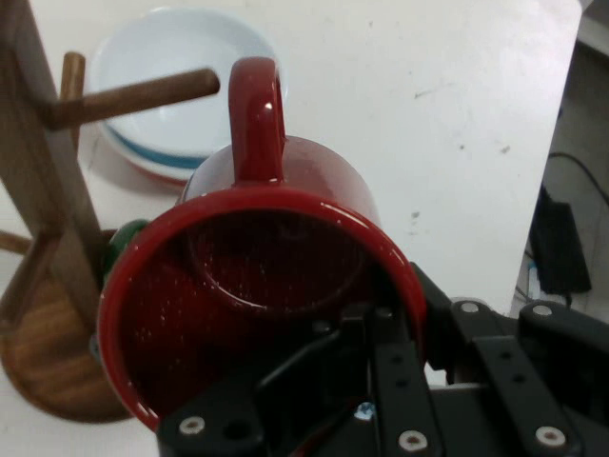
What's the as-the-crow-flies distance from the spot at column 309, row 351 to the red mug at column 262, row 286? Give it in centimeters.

8.9 cm

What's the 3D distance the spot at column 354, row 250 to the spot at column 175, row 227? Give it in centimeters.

8.9 cm

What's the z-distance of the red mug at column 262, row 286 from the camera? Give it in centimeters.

22.4 cm

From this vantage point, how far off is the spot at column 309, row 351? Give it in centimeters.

13.7 cm

